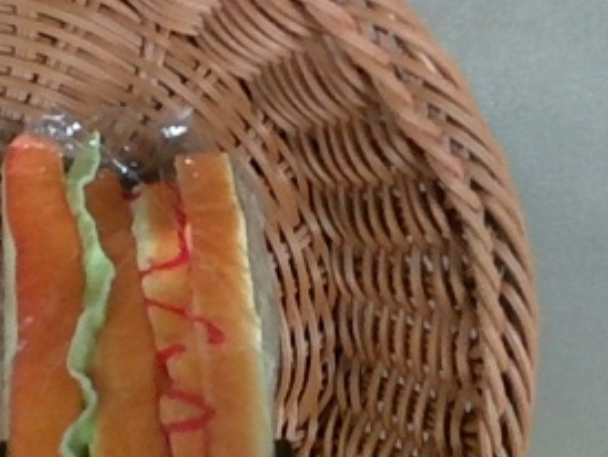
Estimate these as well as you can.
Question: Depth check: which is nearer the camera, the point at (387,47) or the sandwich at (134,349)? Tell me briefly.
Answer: The sandwich at (134,349) is nearer.

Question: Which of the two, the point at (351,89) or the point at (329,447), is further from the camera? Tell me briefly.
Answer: The point at (329,447) is the more distant one.

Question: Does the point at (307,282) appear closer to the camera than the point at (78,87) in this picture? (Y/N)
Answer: N

